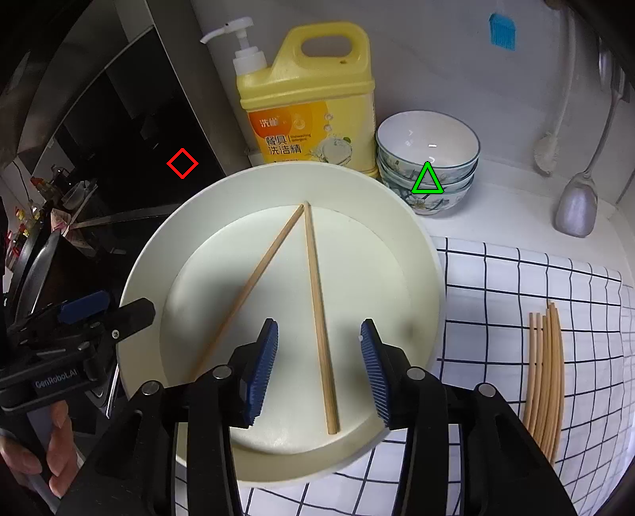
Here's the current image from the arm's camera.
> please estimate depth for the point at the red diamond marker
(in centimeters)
28.8
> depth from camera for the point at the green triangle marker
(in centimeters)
20.6
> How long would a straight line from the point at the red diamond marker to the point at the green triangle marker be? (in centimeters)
31.9
